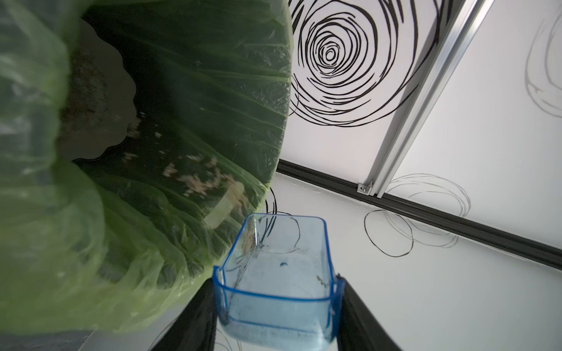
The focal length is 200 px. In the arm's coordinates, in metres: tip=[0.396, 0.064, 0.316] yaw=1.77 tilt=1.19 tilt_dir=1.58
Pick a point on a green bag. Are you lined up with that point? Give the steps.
Green bag: pixel (182, 122)
Spot straight below the gripper: (143, 225)
Error right in the picture ≈ 0.129 m
Error up in the picture ≈ -0.001 m
Picture right, in the arm's axes = (cos(yaw), sin(yaw)) = (cos(1.77), sin(1.77)) = (-0.198, 0.980)
Picture up, in the arm's axes = (-sin(yaw), cos(yaw)) = (-0.980, -0.198)
Move = error right * picture right + error up * picture up = 0.129 * (-0.198, 0.980) + (-0.001) * (-0.980, -0.198) = (-0.025, 0.127) m
Target = tip + move = (0.396, 0.064) + (-0.025, 0.127) = (0.371, 0.191) m
Distance to move = sqrt((-0.025)^2 + 0.127^2) = 0.129 m
Lined up (within 0.02 m)? 0.129 >= 0.02, so no
